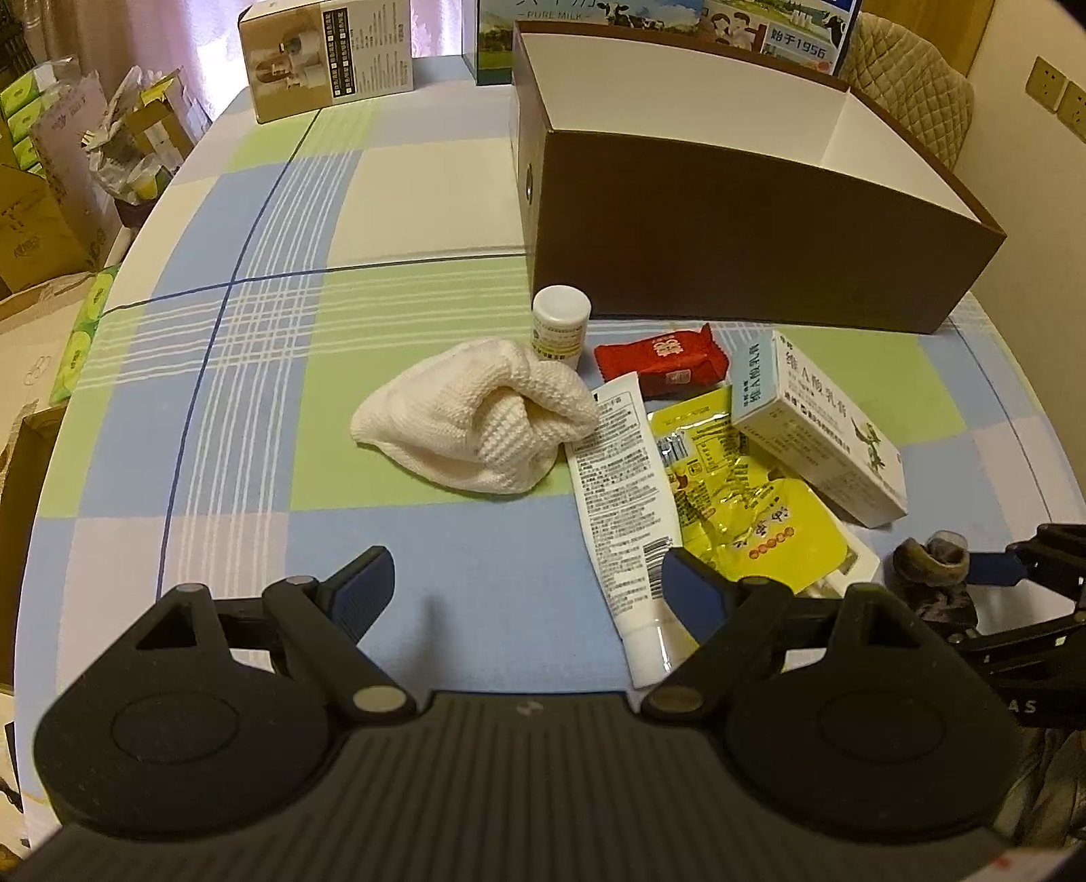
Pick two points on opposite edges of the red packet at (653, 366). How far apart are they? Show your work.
Real span ~ 6.5 cm
Opposite edges: (603, 377), (724, 352)
Span in pixels = sqrt((724 - 603)**2 + (377 - 352)**2) = 124 px
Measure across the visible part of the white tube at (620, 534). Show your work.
Real span ~ 4.1 cm
Opposite edges: (585, 545), (677, 518)
Span in pixels = sqrt((677 - 585)**2 + (545 - 518)**2) = 96 px
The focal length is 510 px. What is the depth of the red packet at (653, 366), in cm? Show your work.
Distance from the camera = focal length * real span / span in pixels = 510 * 6.5 / 124 = 26.7 cm
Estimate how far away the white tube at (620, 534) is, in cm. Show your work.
Distance from the camera = focal length * real span / span in pixels = 510 * 4.1 / 96 = 21.8 cm
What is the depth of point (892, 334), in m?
0.315
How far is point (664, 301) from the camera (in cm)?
28.4
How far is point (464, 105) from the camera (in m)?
0.448
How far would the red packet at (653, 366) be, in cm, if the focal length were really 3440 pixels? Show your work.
Distance from the camera = focal length * real span / span in pixels = 3440 * 6.5 / 124 = 180.3 cm
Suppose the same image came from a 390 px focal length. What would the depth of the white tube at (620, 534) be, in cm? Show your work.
Distance from the camera = focal length * real span / span in pixels = 390 * 4.1 / 96 = 16.7 cm
